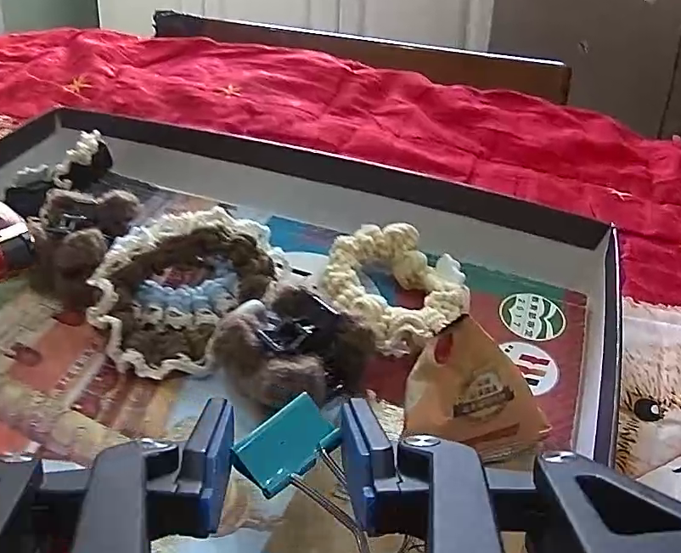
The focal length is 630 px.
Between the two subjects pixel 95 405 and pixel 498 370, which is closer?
pixel 498 370

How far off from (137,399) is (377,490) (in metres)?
0.146

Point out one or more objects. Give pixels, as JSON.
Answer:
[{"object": "teal binder clip", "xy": [286, 447]}]

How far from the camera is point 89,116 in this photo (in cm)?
34.2

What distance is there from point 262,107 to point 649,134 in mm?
1038

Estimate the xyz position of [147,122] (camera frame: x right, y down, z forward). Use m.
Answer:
(-0.106, -0.085, 0.331)

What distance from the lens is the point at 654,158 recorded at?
416 mm

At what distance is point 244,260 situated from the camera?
9.81 inches

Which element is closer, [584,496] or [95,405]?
[584,496]

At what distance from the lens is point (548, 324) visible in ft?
0.855

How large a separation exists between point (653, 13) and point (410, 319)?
1142mm

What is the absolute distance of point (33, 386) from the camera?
219mm

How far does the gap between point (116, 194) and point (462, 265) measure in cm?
16.2

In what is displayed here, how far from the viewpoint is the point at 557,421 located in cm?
21.7

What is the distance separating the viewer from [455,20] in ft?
5.096

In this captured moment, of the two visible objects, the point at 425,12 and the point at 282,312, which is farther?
the point at 425,12

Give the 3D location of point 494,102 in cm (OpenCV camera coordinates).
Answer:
(12.1, -13.4, 47.0)

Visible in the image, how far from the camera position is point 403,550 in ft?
0.581
